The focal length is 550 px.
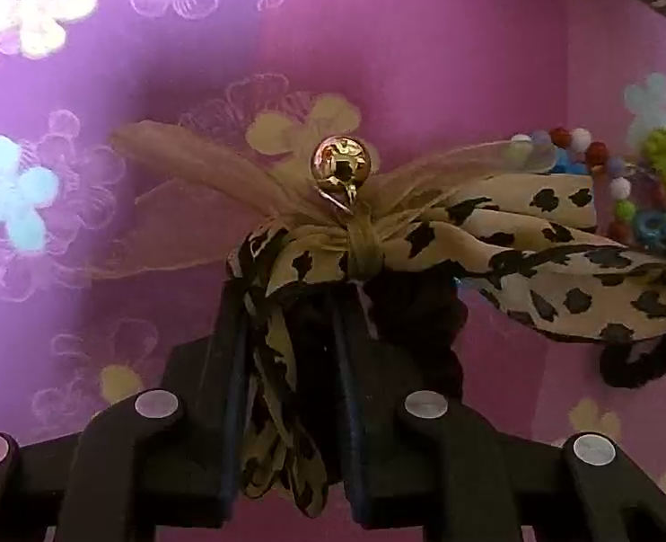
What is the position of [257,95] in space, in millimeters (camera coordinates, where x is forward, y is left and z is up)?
(185, 26, 61)

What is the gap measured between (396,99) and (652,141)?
0.12 meters

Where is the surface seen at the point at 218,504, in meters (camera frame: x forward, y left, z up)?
(0.070, 0.015, -0.032)

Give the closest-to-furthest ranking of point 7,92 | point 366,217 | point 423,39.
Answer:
point 366,217
point 7,92
point 423,39

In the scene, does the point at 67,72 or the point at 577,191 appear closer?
the point at 577,191

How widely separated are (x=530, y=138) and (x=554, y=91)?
0.101ft

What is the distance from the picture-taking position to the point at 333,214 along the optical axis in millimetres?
118

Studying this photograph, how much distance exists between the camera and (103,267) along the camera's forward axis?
0.588 feet

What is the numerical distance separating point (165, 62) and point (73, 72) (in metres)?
0.03

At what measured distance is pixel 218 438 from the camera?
0.249 ft

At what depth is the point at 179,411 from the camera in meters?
0.08

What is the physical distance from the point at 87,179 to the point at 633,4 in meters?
0.25

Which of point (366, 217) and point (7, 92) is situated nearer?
point (366, 217)

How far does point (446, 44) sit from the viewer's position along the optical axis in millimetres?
198

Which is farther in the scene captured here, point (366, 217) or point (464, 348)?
point (464, 348)

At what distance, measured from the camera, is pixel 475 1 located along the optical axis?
19.9 cm

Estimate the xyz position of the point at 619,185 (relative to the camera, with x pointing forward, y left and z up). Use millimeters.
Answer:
(200, -116, 29)

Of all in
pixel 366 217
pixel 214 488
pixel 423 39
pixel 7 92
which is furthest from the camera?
pixel 423 39

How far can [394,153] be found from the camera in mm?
196

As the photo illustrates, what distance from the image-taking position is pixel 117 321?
0.595 ft

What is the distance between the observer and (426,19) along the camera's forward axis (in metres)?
0.20

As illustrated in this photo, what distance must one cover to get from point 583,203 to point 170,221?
0.423ft

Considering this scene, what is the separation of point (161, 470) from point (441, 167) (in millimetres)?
88
